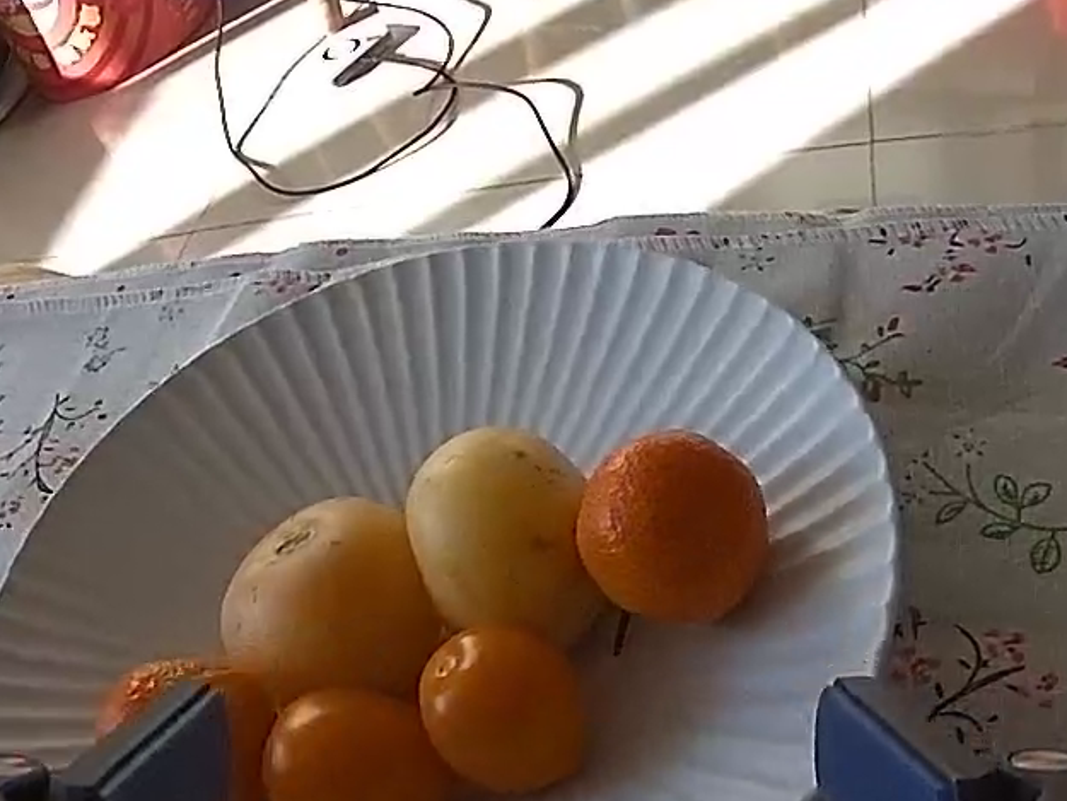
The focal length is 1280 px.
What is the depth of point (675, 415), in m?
0.297
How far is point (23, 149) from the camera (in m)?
1.375
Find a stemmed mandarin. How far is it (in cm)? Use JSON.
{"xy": [671, 530], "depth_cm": 24.2}
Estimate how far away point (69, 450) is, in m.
0.387
